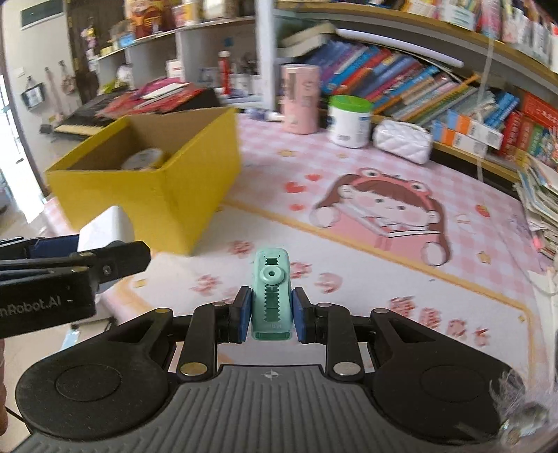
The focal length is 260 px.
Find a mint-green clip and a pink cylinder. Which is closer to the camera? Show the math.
Mint-green clip: pixel (271, 296), depth ~ 12.7 cm
Pink cylinder: pixel (300, 105), depth ~ 55.0 cm
Depths: 12.7 < 55.0
Answer: mint-green clip
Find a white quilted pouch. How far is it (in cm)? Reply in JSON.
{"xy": [405, 139], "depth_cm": 47.4}
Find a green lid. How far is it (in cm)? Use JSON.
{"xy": [350, 104], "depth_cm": 48.0}
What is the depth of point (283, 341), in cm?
23.4
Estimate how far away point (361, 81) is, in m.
0.58
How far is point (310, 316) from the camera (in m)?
0.10
